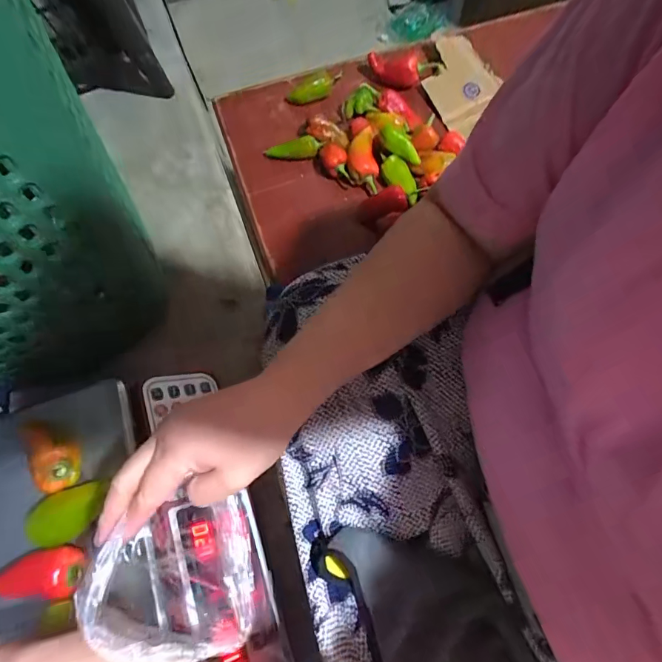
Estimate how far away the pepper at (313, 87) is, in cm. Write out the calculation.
Endpoints: (285, 99), (341, 76)
Actual size ≈ 9.8 cm
Size in pixels = √((341 − 285)² + (99 − 76)²) = 61 px
Focal length ≈ 430 px
Distance = focal length × actual size ÷ size in pixels = 430 × 9.8 ÷ 61 = 69.1 cm
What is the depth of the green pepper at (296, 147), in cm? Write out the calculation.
Endpoints: (269, 158), (318, 140)
Actual size ≈ 8.1 cm
Size in pixels = √((318 − 269)² + (158 − 140)²) = 52 px
Distance = focal length × actual size ÷ size in pixels = 430 × 8.1 ÷ 52 = 67.0 cm
